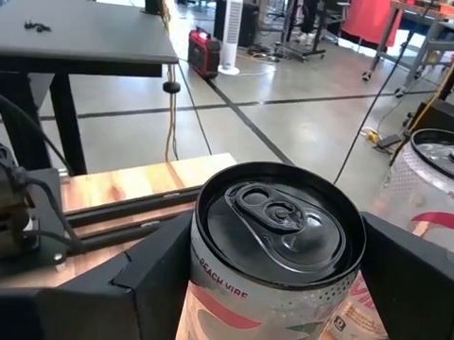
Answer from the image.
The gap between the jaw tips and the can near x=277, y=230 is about 1.3 centimeters.
